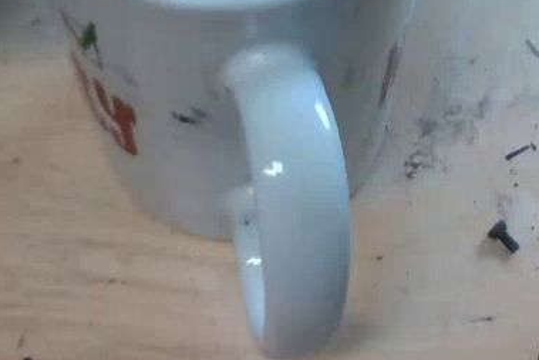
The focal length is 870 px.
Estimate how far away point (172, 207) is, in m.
0.223
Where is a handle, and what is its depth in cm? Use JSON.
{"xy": [290, 205], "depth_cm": 15.3}
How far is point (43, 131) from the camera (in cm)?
24.9
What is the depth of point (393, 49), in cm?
19.1
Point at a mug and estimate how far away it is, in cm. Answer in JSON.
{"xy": [169, 98], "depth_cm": 17.6}
